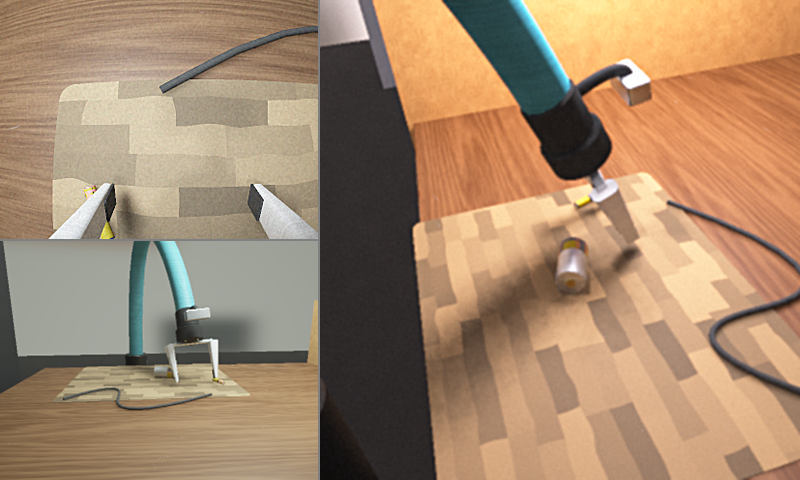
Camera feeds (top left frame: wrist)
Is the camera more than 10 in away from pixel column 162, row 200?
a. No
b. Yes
a.

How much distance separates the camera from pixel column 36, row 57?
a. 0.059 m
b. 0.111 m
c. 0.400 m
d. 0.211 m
d.

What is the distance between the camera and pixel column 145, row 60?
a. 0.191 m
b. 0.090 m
a.

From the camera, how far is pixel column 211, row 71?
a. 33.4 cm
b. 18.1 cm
b.

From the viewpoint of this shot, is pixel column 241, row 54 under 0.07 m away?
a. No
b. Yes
a.

